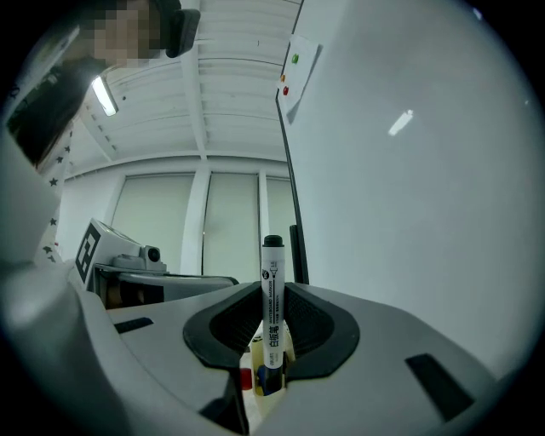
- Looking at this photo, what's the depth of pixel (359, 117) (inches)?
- 3.5 inches
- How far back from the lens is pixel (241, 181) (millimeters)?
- 1771 millimeters
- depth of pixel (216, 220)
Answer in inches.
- 63.2 inches
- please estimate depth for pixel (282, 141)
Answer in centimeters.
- 160.2 centimeters
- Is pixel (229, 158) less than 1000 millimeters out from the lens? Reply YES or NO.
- NO
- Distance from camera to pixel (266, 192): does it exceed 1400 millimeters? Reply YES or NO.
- YES
